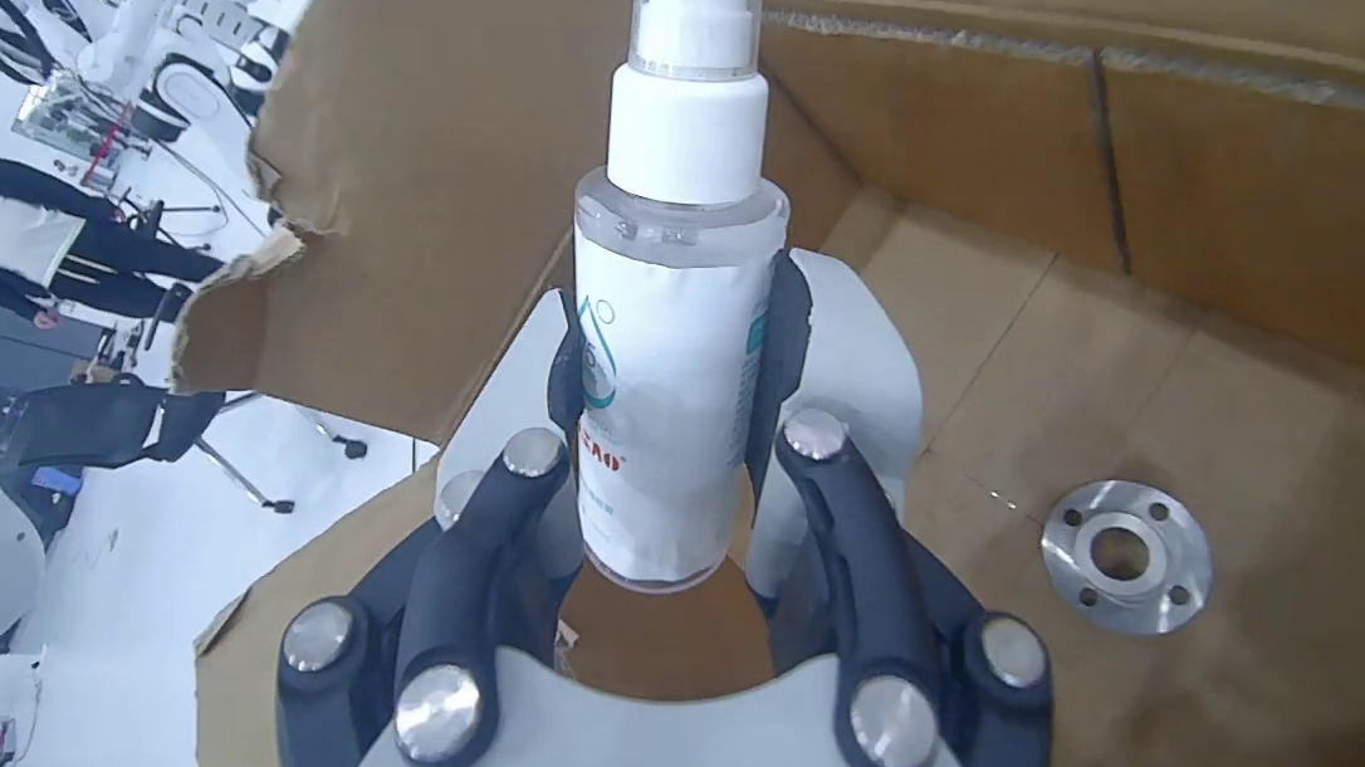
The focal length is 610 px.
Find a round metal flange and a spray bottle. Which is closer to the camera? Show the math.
Round metal flange: at (1153, 589), depth ≈ 20.2 cm
Spray bottle: at (679, 229), depth ≈ 9.8 cm
Comparison: 9.8 < 20.2
Answer: spray bottle
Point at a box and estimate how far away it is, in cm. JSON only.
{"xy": [1136, 58], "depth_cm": 13.4}
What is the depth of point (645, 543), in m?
0.129
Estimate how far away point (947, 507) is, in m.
0.273
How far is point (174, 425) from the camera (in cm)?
162.5
